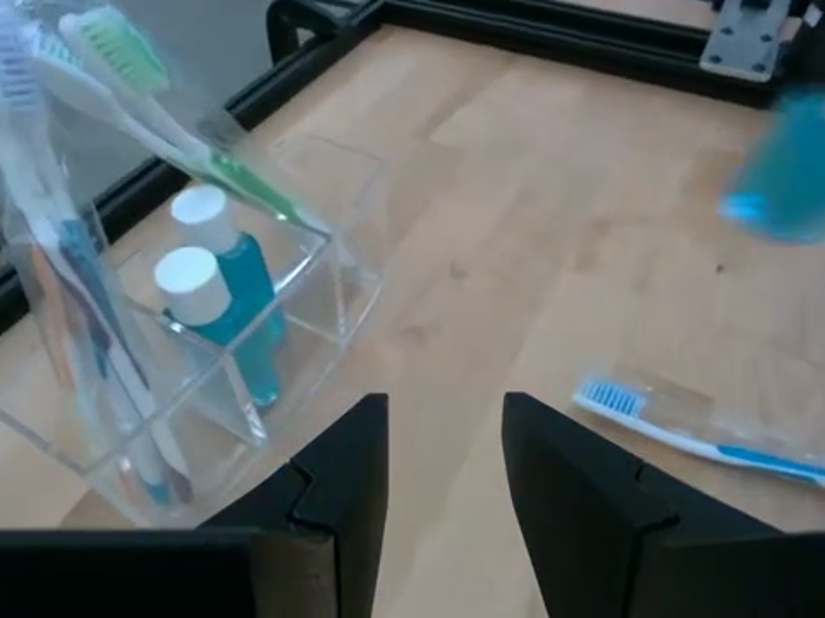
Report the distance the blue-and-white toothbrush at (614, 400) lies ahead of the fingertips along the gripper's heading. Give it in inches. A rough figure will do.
5 inches more.
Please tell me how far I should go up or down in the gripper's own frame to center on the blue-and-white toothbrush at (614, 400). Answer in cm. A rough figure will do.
The gripper should go 7 centimeters down.
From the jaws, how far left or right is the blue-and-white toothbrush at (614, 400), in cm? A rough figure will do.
9 centimeters to the right.
